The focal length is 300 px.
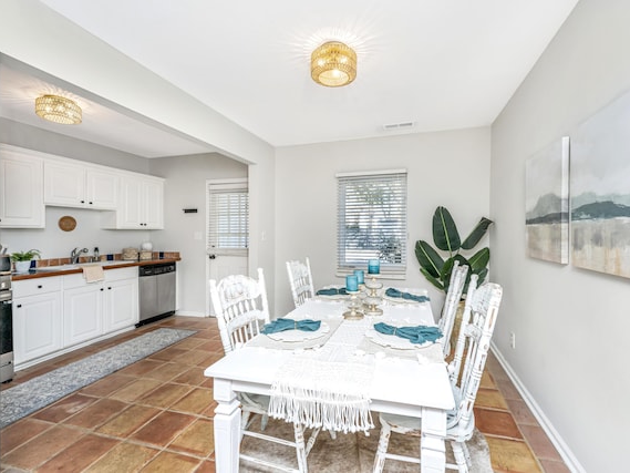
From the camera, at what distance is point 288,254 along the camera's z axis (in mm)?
4408

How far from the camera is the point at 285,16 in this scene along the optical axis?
5.89 ft

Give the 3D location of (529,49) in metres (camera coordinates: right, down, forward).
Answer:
(1.50, -1.30, 2.02)

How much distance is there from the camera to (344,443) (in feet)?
6.03

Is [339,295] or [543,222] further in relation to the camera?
[339,295]

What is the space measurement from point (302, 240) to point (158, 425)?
269 cm

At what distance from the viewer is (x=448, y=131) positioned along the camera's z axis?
3641 mm

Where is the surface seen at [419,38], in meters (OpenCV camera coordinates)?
(0.69, -1.30, 1.95)

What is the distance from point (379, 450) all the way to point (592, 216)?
1.50 m

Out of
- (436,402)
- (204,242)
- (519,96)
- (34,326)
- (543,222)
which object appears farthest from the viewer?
(204,242)

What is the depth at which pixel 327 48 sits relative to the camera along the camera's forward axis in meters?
1.94

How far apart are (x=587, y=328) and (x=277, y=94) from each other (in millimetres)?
2820

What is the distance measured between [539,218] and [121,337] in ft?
15.3

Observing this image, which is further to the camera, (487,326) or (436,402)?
(487,326)

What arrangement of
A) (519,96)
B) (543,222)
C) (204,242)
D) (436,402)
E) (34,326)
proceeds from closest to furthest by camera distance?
(436,402) → (543,222) → (519,96) → (34,326) → (204,242)

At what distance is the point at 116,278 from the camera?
3986 millimetres

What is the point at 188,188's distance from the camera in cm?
493

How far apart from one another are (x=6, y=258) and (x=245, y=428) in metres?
2.60

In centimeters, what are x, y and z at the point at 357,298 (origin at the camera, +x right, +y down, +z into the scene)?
(32, 46, 223)

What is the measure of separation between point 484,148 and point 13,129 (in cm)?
532

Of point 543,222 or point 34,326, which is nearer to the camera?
point 543,222

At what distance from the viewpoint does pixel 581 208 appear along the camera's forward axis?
148 cm

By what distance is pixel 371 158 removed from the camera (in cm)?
397
